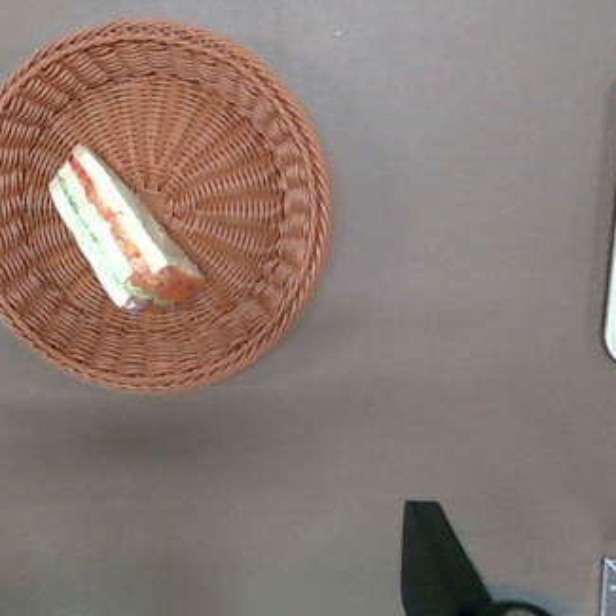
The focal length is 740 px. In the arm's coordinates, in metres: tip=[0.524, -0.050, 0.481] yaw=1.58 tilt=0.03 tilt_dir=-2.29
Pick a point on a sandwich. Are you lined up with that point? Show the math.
Sandwich: at (120, 228)
Where the gripper would land: (242, 258)
Offset right in the picture ~ -0.087 m
Offset up in the picture ~ 0.034 m
Picture right, in the arm's axes = (cos(yaw), sin(yaw)) = (cos(1.58), sin(1.58)) = (-0.009, 1.000)
Picture up, in the arm's axes = (-sin(yaw), cos(yaw)) = (-1.000, -0.009)
Move = offset right * picture right + offset up * picture up = -0.087 * (-0.009, 1.000) + 0.034 * (-1.000, -0.009) = (-0.033, -0.087) m
New position = tip + move = (0.524, -0.050) + (-0.033, -0.087) = (0.491, -0.137) m
Distance to move = sqrt((-0.033)**2 + (-0.087)**2) = 0.093 m
Lined up (within 0.02 m)? 0.093 >= 0.02, so no
